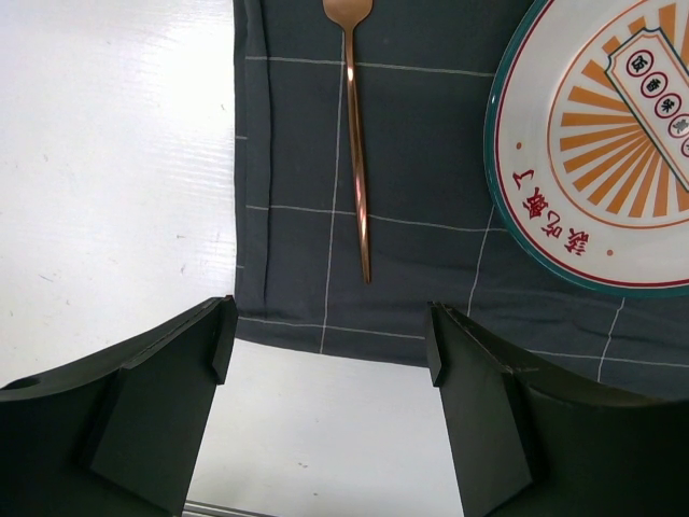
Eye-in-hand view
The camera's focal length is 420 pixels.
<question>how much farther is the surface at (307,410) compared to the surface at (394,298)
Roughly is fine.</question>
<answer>62mm</answer>
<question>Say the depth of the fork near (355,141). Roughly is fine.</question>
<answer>249mm</answer>
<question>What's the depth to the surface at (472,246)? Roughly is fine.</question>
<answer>270mm</answer>
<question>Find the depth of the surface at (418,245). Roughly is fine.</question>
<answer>274mm</answer>
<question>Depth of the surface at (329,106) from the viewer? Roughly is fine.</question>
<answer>244mm</answer>
